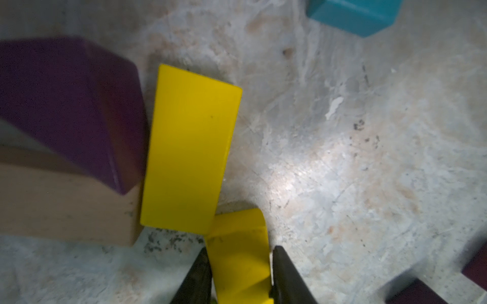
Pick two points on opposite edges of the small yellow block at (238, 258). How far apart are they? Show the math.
Real span ≈ 2.8 cm
Edges: (210, 262), (269, 255)
Apparent span = sqrt((269 - 210)^2 + (262 - 255)^2) = 59 px
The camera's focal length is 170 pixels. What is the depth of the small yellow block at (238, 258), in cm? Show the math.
Distance = focal length * real span / apparent span = 170 * 2.8 / 59 = 8.1 cm
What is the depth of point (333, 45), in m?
0.076
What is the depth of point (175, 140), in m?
0.064
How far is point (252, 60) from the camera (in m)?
0.074
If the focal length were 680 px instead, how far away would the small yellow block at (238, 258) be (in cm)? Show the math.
Distance = focal length * real span / apparent span = 680 * 2.8 / 59 = 32.3 cm
